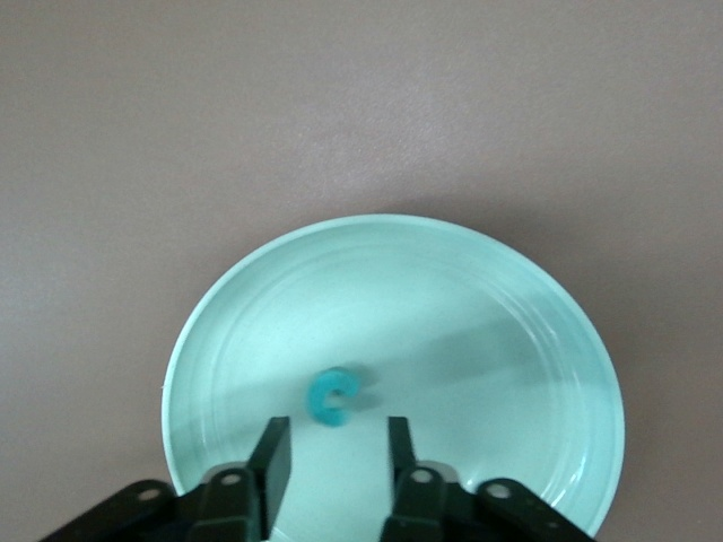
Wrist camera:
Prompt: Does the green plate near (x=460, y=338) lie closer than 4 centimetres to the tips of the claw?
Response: nope

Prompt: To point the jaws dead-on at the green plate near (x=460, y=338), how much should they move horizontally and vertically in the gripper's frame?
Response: right 5.2 centimetres / up 3.3 centimetres

